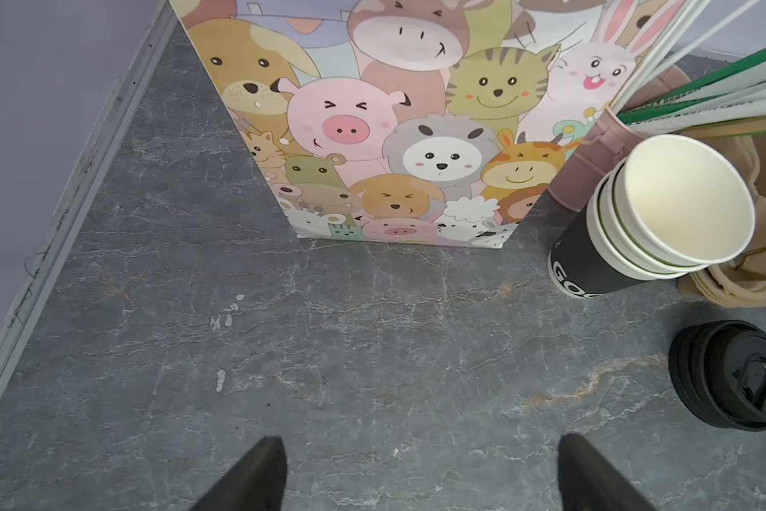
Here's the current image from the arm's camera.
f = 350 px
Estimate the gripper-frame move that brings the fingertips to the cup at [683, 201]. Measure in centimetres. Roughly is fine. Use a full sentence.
My fingers reach the cup at [683, 201] once I move 20 centimetres right, 1 centimetre up and 18 centimetres forward.

